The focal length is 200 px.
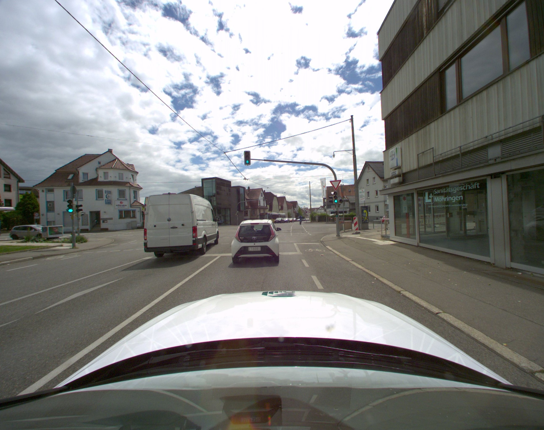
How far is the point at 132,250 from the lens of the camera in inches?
463

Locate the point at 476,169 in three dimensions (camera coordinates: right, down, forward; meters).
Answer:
(5.21, -1.13, 5.28)

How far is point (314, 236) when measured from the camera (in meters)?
15.9

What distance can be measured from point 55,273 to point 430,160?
13315mm

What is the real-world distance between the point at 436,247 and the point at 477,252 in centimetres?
144

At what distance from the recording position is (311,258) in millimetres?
7350

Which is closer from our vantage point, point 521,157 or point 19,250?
point 521,157

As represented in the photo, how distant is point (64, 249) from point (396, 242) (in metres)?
19.0

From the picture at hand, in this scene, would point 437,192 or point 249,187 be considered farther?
point 249,187

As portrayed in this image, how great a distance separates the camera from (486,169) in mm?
5031

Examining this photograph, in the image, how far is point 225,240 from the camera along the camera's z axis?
14.3 metres

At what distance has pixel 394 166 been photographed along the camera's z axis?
913 cm

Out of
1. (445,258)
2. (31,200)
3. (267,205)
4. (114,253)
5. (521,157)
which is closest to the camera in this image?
(521,157)

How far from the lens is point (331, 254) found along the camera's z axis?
26.7 ft

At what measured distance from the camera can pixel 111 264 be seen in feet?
25.0

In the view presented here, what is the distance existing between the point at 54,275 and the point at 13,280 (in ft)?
3.44

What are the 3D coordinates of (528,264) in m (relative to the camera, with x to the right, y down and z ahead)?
(5.72, 1.12, 4.61)

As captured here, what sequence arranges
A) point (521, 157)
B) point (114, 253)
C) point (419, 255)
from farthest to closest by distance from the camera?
1. point (114, 253)
2. point (419, 255)
3. point (521, 157)

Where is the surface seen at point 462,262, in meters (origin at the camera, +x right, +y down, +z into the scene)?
(5.26, 1.34, 5.75)

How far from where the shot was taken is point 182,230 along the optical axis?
24.4 ft

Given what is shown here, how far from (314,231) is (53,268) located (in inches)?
714

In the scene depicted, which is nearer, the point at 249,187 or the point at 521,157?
the point at 521,157

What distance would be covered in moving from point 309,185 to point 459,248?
5085 centimetres
